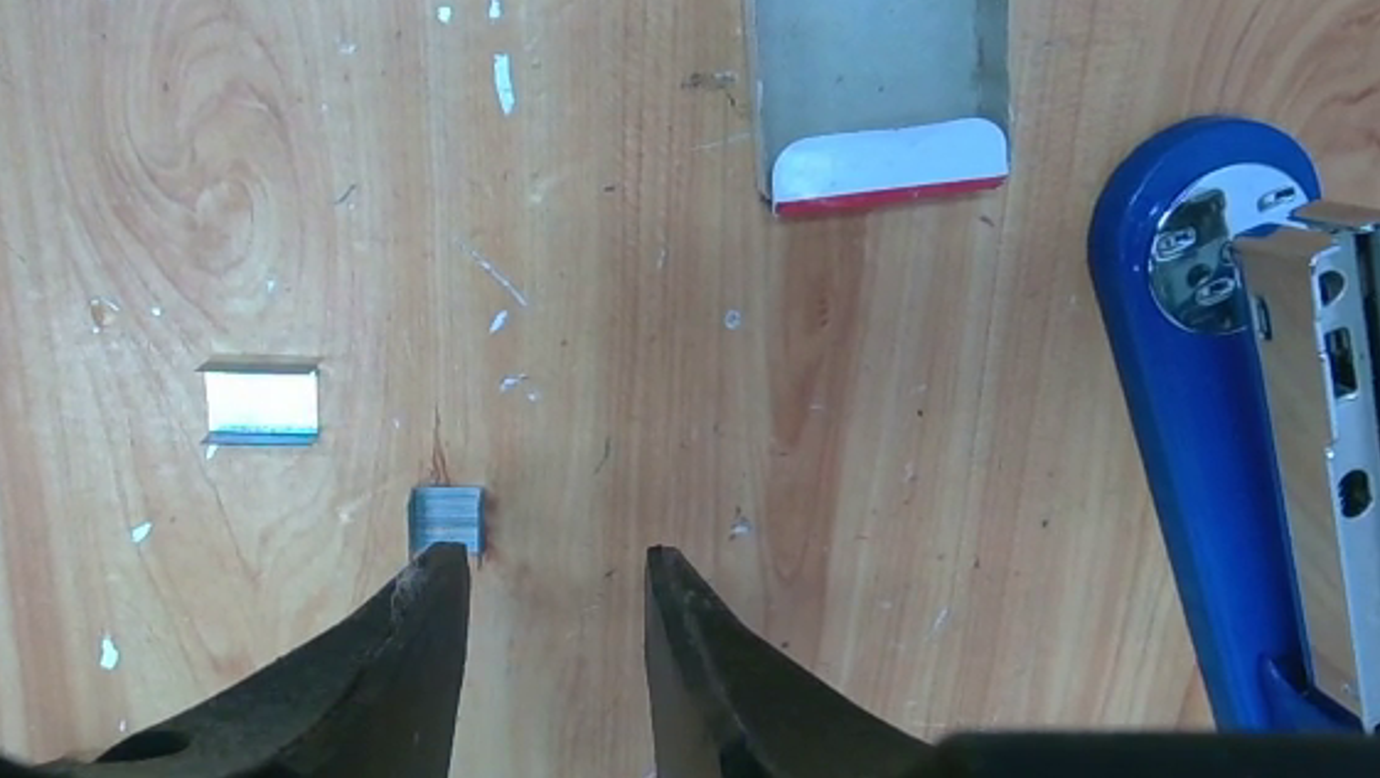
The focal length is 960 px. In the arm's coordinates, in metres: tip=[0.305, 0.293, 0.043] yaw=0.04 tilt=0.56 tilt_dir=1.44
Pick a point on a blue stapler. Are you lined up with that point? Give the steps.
Blue stapler: pixel (1238, 286)
Going straight down, the gripper lands at: (544, 503)
Error right in the picture ≈ 0.117 m
Error up in the picture ≈ 0.039 m
Picture right, in the arm's axes = (cos(yaw), sin(yaw)) = (cos(0.04), sin(0.04)) = (0.999, 0.040)
Picture up, in the arm's axes = (-sin(yaw), cos(yaw)) = (-0.040, 0.999)
Move = error right × picture right + error up × picture up = 0.117 × (0.999, 0.040) + 0.039 × (-0.040, 0.999) = (0.115, 0.044) m
Target = tip + move = (0.305, 0.293) + (0.115, 0.044) = (0.420, 0.337) m
Distance to move = √(0.115² + 0.044²) = 0.123 m
Lined up (within 0.02 m)? 0.123 ≥ 0.02, so no
